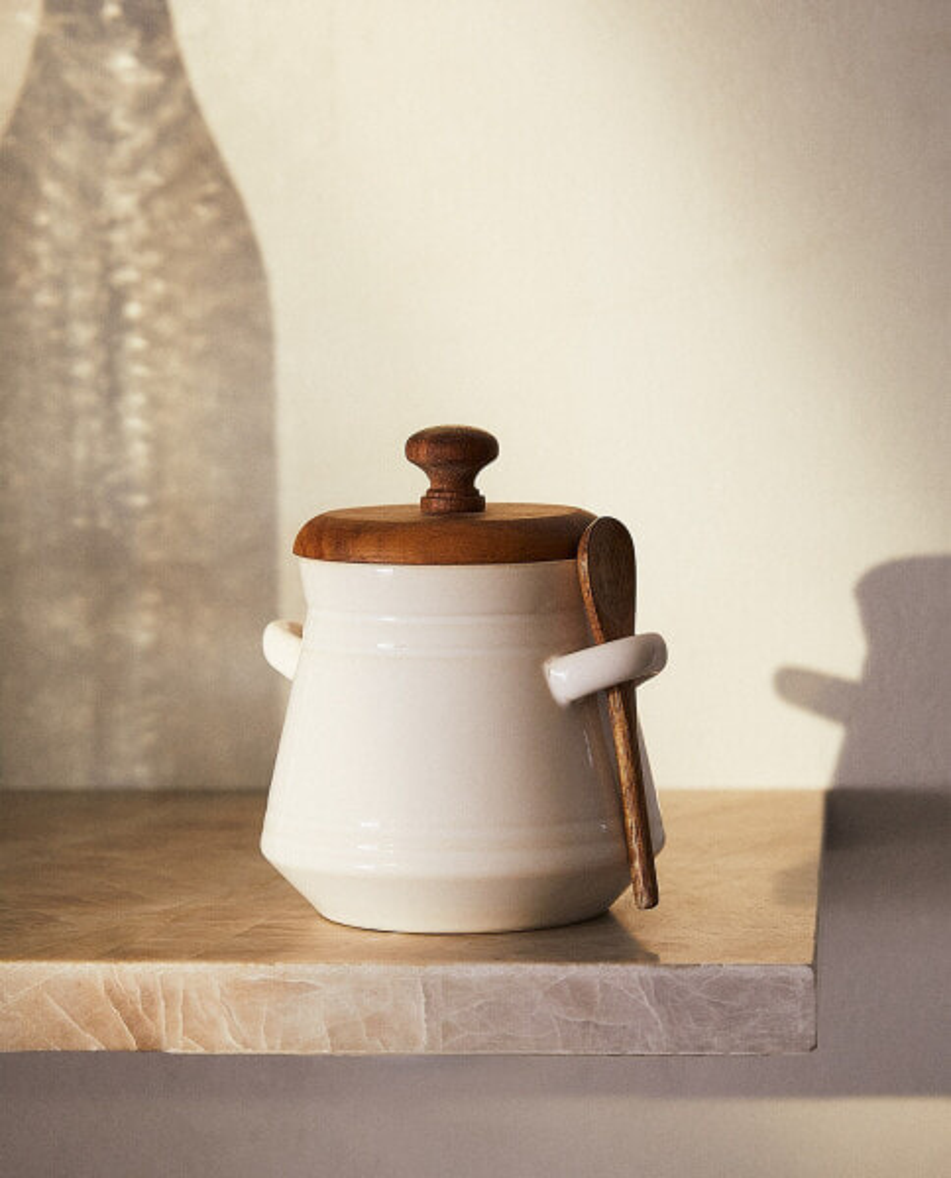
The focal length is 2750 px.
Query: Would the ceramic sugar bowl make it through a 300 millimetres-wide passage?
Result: Yes
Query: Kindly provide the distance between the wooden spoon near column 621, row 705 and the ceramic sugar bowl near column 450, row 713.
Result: Approximately 57 millimetres
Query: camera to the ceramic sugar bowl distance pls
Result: Approximately 897 millimetres
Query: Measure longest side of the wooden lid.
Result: Approximately 97 millimetres
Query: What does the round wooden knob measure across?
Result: Approximately 30 millimetres
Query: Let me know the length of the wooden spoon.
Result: Approximately 130 millimetres
